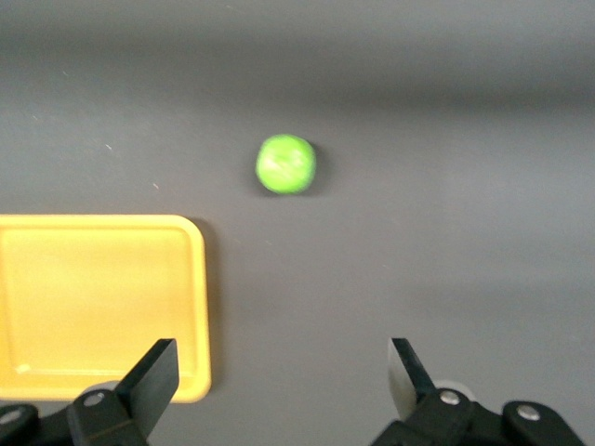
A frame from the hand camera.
1. In the actual world, the point at [43, 271] is how far from the tray at [93, 298]?
About 8.1 centimeters.
